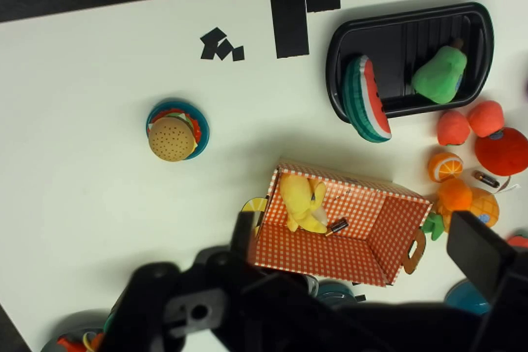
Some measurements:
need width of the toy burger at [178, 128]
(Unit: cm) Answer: 9.5 cm
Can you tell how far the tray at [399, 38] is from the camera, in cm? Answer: 54.8 cm
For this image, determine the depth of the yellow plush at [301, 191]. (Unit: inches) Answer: 23.1 in
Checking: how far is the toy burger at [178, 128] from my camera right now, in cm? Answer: 52.4 cm
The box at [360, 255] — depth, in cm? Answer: 67.9 cm
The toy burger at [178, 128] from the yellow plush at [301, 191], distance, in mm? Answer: 216 mm
